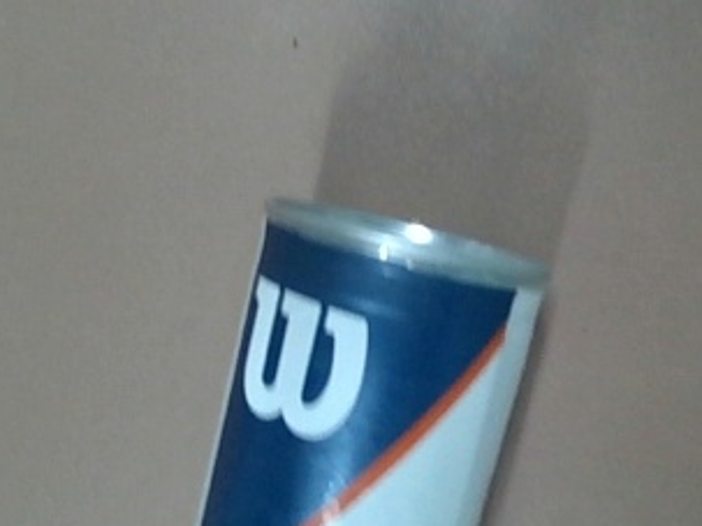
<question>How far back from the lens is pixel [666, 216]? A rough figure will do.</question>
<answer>26 cm</answer>
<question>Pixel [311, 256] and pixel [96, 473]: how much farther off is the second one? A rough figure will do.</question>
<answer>9 cm</answer>
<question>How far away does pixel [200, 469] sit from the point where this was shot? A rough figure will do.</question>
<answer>29 cm</answer>
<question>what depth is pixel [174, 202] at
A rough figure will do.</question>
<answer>28 cm</answer>
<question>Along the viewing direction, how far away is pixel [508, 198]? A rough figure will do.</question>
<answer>27 cm</answer>
